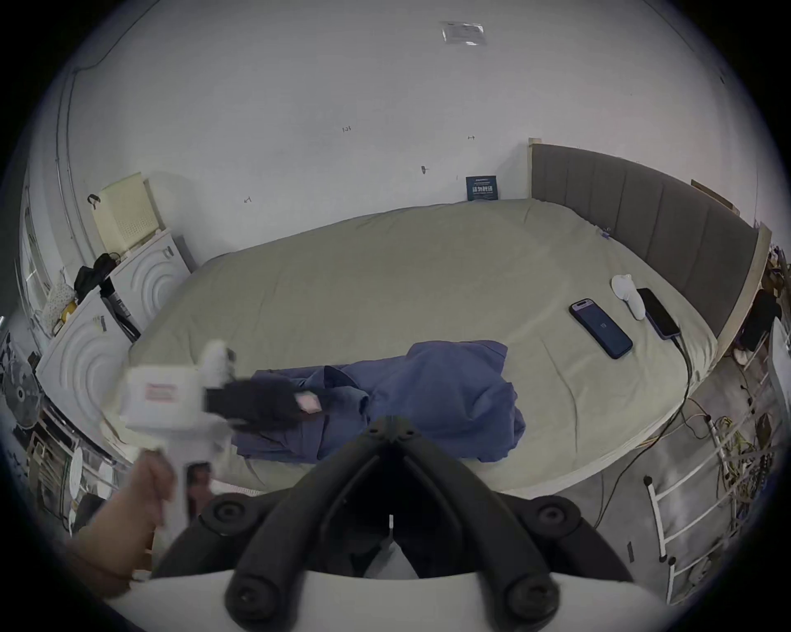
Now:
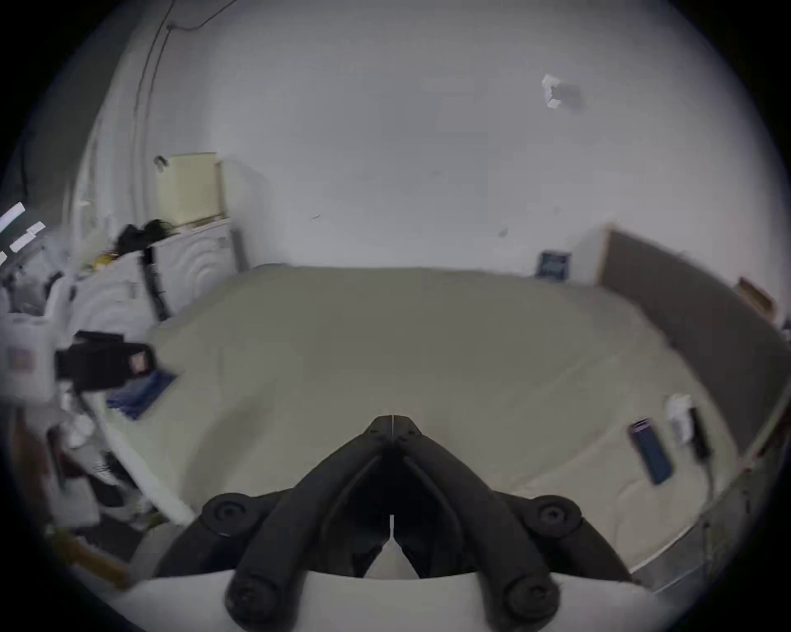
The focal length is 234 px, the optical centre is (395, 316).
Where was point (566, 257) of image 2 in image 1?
[492, 179]
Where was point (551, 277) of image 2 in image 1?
[480, 200]
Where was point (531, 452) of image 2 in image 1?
[454, 341]
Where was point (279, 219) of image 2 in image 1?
[213, 213]
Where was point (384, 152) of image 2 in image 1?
[294, 123]
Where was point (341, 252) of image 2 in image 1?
[277, 226]
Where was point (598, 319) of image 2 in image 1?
[525, 225]
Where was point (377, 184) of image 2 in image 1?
[294, 154]
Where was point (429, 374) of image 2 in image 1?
[356, 299]
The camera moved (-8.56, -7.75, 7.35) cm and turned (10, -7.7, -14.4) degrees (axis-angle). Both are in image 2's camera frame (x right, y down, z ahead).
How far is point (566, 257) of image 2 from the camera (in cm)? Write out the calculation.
Same point in image 1: (492, 179)
Lens distortion: too large to triangulate
Depth by eye ≈ 99.5 cm
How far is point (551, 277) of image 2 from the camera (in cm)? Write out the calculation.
Same point in image 1: (480, 200)
Lens distortion: too large to triangulate
Depth by eye ≈ 105.8 cm
